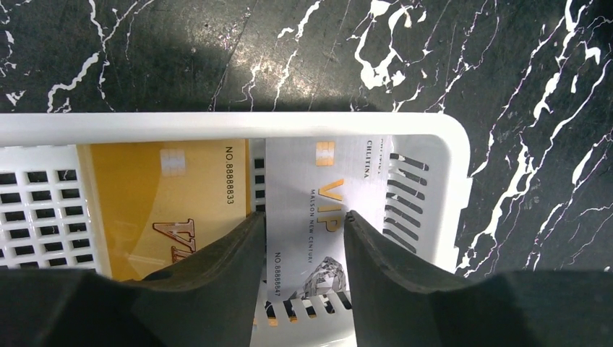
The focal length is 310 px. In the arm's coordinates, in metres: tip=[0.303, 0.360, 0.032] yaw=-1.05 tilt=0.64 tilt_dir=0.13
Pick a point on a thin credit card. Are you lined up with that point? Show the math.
Thin credit card: pixel (326, 171)
Spot straight below the gripper: (303, 216)
Gap right in the image ≈ 0.011 m
Gap up in the image ≈ 0.023 m
Image right, in the arm's axes = (cos(yaw), sin(yaw)) = (cos(-1.05), sin(-1.05)) = (0.498, -0.867)
Image up, in the arm's axes = (-sin(yaw), cos(yaw)) = (0.867, 0.498)
Move = gap right · image right + gap up · image up = 0.011 · (0.498, -0.867) + 0.023 · (0.867, 0.498) = (0.025, 0.002) m
Goal = tip + move = (0.303, 0.360) + (0.025, 0.002) = (0.328, 0.362) m
Length of the move = √(0.025² + 0.002²) = 0.025 m
Lined up (within 0.02 m)? 0.025 ≥ 0.02, so no
